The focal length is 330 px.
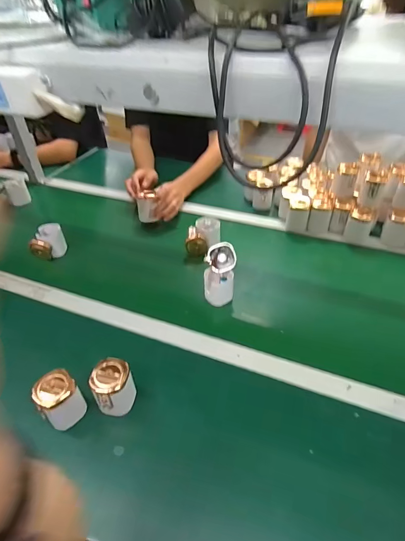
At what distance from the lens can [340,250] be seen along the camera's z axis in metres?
0.901

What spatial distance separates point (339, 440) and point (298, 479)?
79 millimetres

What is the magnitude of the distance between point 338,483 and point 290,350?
0.514 meters

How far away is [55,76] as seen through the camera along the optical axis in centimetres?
45.8

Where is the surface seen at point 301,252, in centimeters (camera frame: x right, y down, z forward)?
(27.1, -5.1, 91.2)

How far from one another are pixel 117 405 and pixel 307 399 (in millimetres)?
295

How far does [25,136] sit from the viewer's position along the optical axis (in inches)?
40.72

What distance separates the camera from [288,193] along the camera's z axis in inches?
35.92

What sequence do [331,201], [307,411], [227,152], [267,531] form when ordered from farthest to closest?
[331,201] → [307,411] → [267,531] → [227,152]

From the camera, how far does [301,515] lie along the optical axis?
0.437m

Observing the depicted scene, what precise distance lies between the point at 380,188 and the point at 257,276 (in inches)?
14.49

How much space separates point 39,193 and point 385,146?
118.5 cm

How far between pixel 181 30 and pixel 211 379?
515 millimetres

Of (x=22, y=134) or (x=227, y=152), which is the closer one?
(x=227, y=152)

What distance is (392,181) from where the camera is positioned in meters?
0.798

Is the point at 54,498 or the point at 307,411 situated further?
the point at 307,411

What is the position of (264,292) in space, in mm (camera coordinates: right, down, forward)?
(173, 61, 931)

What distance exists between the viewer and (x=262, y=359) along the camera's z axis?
1.959ft

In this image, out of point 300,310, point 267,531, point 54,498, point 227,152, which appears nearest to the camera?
point 54,498

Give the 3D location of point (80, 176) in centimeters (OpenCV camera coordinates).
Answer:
(-46.6, -35.7, 126.8)

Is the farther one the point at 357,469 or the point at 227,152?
the point at 357,469

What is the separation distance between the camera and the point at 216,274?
0.675 metres

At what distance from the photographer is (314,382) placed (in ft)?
1.814
